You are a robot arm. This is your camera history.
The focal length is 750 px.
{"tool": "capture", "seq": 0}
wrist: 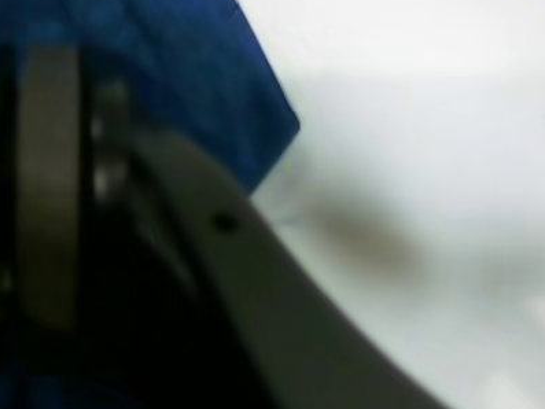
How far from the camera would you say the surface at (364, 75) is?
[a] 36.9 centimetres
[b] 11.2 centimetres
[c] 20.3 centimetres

[b]

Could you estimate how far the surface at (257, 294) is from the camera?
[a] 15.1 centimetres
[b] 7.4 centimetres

[b]

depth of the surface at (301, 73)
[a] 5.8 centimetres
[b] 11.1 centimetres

[b]

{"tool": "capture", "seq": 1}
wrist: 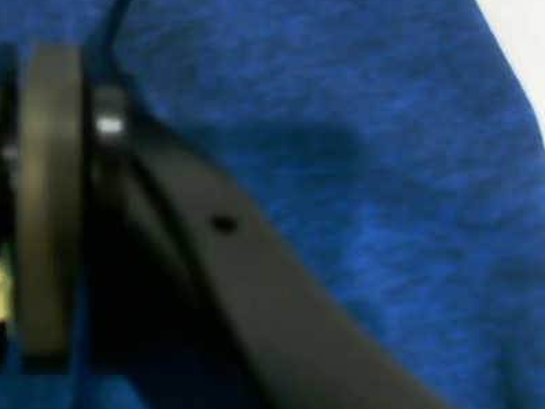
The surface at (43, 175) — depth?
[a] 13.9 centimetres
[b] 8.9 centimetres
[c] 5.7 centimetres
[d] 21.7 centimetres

[b]

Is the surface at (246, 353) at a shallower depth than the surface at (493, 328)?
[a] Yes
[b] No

[a]

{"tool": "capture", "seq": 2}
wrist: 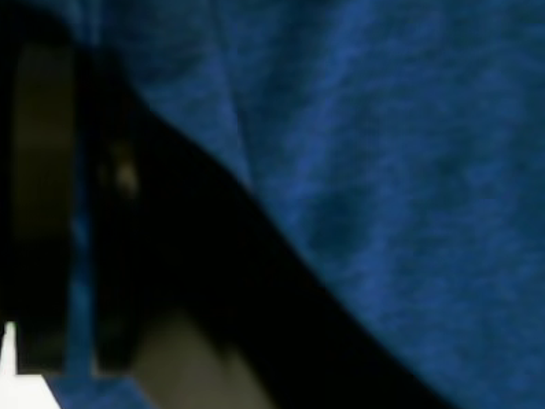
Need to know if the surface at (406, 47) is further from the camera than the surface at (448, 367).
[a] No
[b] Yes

[a]

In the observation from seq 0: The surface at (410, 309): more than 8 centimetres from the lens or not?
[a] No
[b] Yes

[b]

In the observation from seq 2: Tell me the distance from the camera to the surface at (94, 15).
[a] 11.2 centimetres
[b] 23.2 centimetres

[a]

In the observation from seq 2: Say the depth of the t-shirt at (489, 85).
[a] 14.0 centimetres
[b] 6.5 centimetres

[a]

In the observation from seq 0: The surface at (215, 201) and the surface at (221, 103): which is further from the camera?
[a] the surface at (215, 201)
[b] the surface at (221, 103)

[b]

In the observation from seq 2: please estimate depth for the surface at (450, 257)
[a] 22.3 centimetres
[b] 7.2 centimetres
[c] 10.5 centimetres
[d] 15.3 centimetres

[d]

